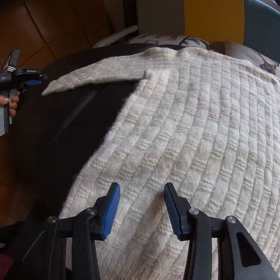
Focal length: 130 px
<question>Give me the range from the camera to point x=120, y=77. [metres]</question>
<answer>I'd estimate 0.250m.</answer>
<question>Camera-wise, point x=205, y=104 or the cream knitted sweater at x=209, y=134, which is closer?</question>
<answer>That would be the cream knitted sweater at x=209, y=134.</answer>
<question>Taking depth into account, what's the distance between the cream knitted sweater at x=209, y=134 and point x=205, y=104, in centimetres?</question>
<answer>It's about 5.3cm.</answer>
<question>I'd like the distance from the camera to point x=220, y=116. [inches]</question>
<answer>Its depth is about 6.1in.</answer>
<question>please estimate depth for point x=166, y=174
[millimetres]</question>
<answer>124mm or so.</answer>
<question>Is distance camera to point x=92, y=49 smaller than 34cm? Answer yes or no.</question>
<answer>no</answer>
